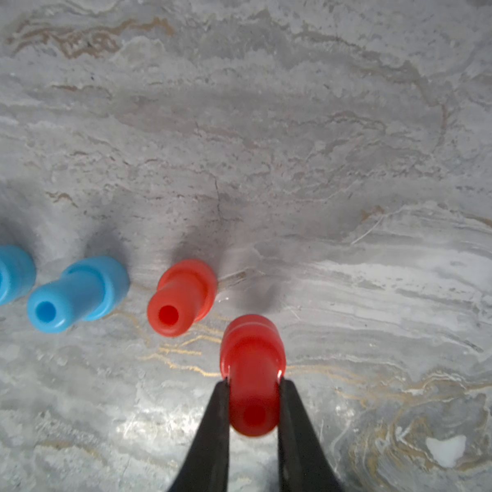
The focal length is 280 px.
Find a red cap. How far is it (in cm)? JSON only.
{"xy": [183, 301], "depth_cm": 10.3}
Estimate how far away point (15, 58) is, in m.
0.129
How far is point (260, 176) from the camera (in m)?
0.133
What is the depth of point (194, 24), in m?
0.126
